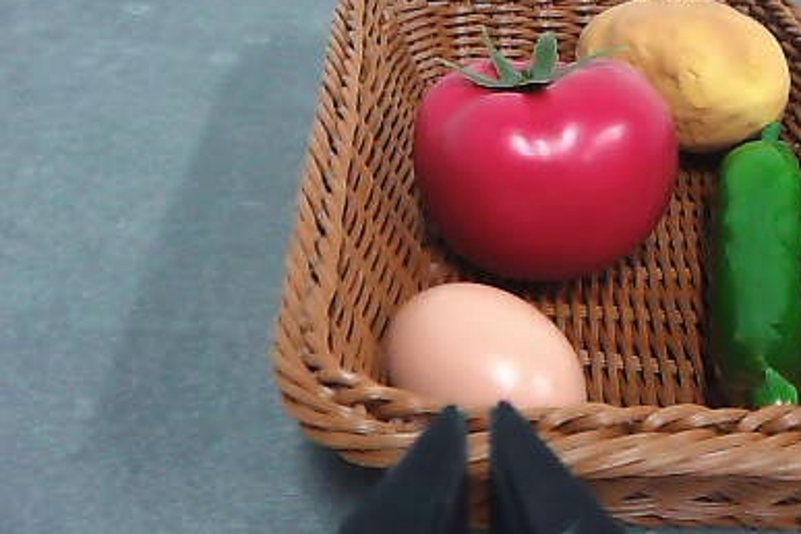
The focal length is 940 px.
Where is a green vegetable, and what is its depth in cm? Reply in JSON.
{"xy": [756, 307], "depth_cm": 27.7}
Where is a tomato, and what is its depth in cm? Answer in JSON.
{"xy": [543, 168], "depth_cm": 28.2}
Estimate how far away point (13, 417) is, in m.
0.272
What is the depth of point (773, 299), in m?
0.281
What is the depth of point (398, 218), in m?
0.323
